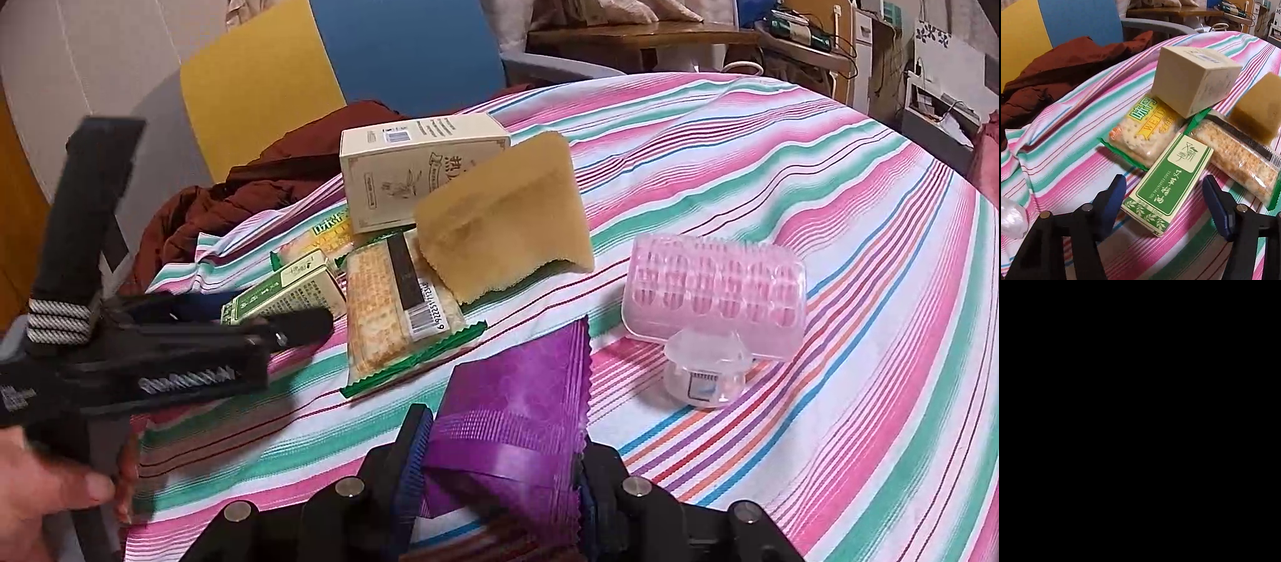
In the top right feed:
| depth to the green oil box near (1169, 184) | 9.2 cm |
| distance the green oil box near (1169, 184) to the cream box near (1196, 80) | 7.9 cm |
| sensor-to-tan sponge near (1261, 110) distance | 11.6 cm |
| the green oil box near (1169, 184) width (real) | 3.0 cm |
